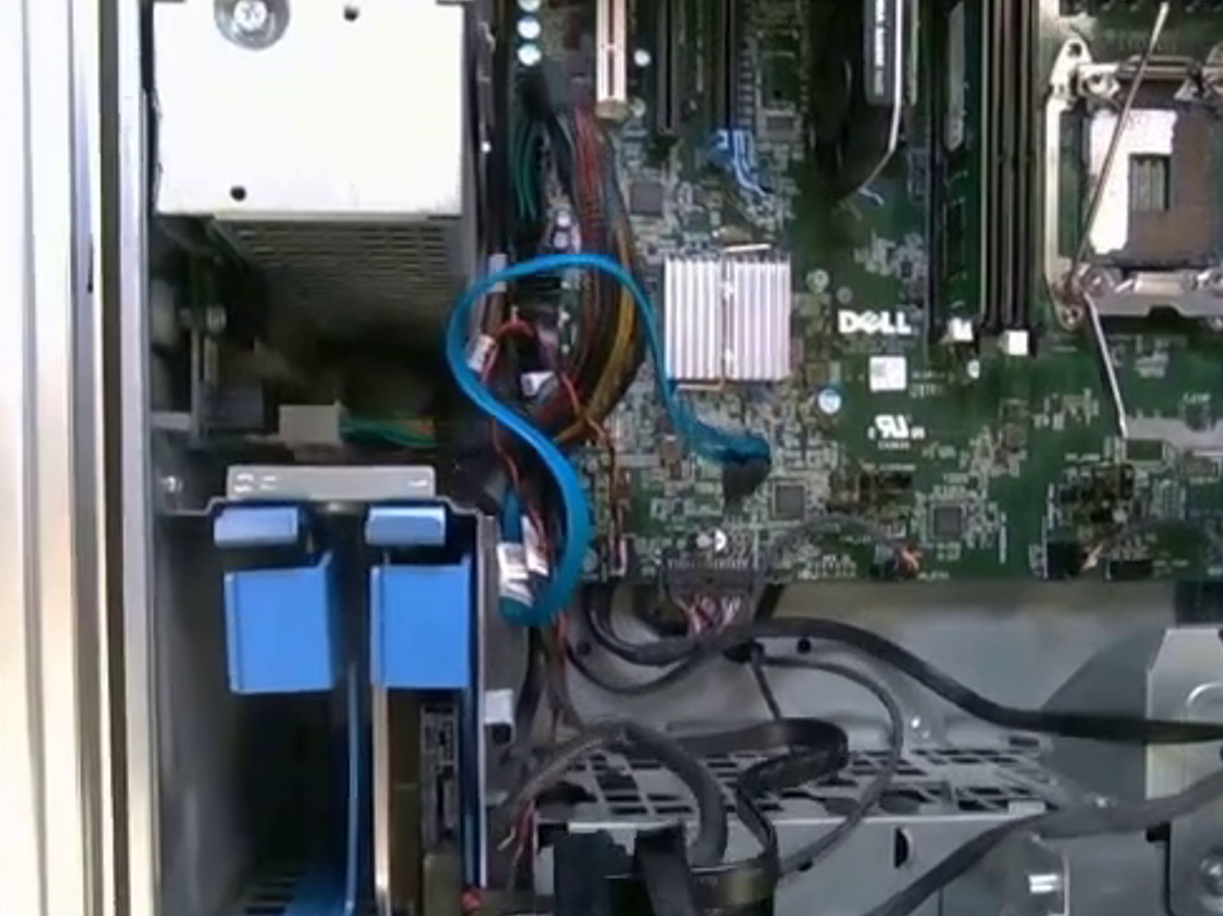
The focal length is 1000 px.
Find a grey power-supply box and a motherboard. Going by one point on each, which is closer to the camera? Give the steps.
Grey power-supply box: pixel (313, 104), depth ≈ 20.0 cm
Motherboard: pixel (839, 381), depth ≈ 35.5 cm
Depths: 20.0 < 35.5
Answer: grey power-supply box
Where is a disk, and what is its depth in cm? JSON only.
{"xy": [406, 796], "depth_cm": 22.1}
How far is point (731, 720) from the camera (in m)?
0.37
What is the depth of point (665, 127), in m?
0.34
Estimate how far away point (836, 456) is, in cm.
35.6
